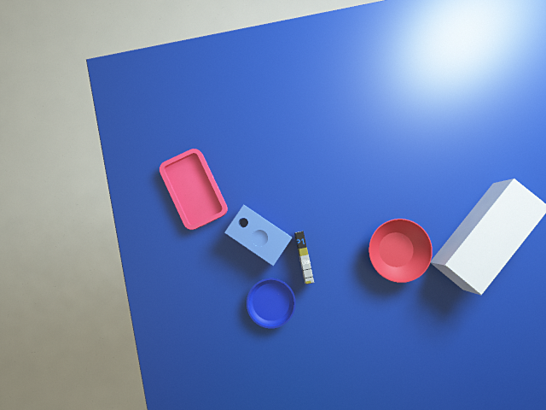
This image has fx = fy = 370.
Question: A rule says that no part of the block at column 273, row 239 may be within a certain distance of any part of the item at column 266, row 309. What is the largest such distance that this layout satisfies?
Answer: 1.8 cm

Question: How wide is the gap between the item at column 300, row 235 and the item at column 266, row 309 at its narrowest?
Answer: 2.0 cm

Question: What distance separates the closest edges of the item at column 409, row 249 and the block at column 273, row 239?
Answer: 10.3 cm

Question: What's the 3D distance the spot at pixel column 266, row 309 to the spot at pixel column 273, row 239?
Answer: 9.9 cm

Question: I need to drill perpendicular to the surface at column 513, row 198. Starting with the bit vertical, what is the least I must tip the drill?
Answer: 0 degrees

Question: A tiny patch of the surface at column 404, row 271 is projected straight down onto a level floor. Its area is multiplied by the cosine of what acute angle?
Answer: 42 degrees

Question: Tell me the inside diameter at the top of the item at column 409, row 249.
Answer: 8.1 cm

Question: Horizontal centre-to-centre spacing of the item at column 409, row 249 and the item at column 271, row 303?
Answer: 18.5 cm

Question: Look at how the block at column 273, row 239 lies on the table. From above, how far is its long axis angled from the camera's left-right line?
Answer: 34 degrees

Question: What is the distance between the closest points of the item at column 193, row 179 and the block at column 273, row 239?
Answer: 1.6 cm

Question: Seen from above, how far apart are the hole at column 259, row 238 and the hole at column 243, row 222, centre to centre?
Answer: 3.0 cm

